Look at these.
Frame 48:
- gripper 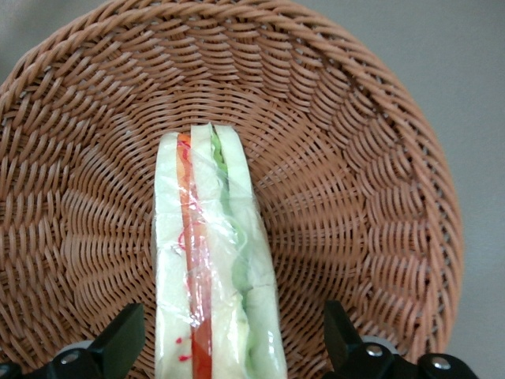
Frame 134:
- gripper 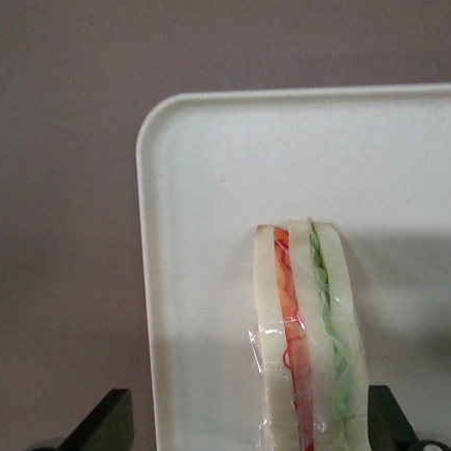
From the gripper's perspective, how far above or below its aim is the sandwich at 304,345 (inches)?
Up 0.2 inches.
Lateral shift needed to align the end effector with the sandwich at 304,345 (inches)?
Right 1.0 inches.
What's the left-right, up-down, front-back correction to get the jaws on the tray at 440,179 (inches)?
Right 4.0 inches; up 3.1 inches; forward 2.7 inches.
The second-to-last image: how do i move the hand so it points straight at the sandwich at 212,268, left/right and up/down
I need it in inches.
Left 0.2 inches; up 1.2 inches.
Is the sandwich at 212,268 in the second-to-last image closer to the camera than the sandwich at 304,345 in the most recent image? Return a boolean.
True
